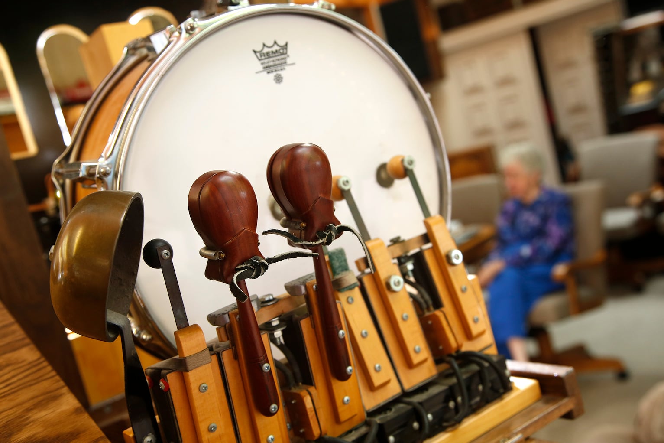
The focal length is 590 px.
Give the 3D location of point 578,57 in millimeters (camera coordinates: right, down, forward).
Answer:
(2656, -1775, 6345)

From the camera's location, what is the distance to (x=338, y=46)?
0.90 metres

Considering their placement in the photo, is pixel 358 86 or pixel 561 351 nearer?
pixel 358 86

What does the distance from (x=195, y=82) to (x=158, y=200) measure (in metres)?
0.16

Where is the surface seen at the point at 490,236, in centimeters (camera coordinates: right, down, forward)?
(87, 8, 323)

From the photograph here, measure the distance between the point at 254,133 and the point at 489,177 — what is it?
3470mm

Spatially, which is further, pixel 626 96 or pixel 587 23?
pixel 587 23

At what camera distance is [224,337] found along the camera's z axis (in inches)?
26.4

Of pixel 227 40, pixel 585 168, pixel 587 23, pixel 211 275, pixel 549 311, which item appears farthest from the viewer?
pixel 587 23

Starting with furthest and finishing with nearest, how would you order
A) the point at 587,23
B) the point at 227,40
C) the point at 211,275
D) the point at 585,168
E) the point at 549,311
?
1. the point at 587,23
2. the point at 585,168
3. the point at 549,311
4. the point at 227,40
5. the point at 211,275

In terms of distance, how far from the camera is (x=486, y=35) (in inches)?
256

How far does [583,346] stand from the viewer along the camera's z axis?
3.07 metres

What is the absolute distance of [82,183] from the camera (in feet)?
2.49

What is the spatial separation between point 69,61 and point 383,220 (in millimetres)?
957

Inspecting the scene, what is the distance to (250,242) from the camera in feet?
2.02

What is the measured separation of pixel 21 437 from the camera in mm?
595

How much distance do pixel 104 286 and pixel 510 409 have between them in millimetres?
558

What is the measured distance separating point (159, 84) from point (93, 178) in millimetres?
140

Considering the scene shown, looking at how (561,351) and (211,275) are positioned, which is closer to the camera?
(211,275)

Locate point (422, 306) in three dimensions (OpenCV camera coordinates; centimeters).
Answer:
(13, 12, 83)

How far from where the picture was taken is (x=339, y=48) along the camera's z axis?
0.90 meters

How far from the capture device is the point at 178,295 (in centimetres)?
66

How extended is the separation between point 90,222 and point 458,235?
9.08ft
